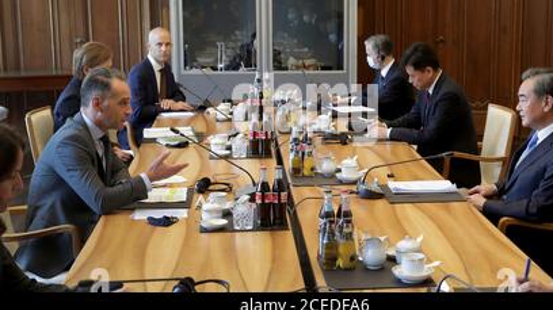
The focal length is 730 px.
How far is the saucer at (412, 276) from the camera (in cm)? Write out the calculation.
Edges: (391, 271), (432, 274)
Actual size across the view ≈ 11.2 cm
Size in the image = √((432 - 391)² + (274 - 271)²) = 41 px
Depth = focal length × actual size / size in the image = 730 × 11.2 / 41 = 199.4 cm
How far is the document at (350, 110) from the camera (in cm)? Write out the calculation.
Edges: (331, 109), (376, 110)
Actual size across the view ≈ 30.4 cm
Size in the image = √((376 - 331)² + (110 - 109)²) = 45 px
Depth = focal length × actual size / size in the image = 730 × 30.4 / 45 = 493.2 cm
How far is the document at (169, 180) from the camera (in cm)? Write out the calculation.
Edges: (151, 183), (187, 178)
Actual size across the view ≈ 15.2 cm
Size in the image = √((187 - 151)² + (183 - 178)²) = 36 px
Depth = focal length × actual size / size in the image = 730 × 15.2 / 36 = 308.2 cm
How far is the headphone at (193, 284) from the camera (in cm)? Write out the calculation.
Edges: (174, 285), (230, 285)
Actual size across the view ≈ 13.6 cm
Size in the image = 230 - 174 = 56 px
Depth = focal length × actual size / size in the image = 730 × 13.6 / 56 = 177.3 cm
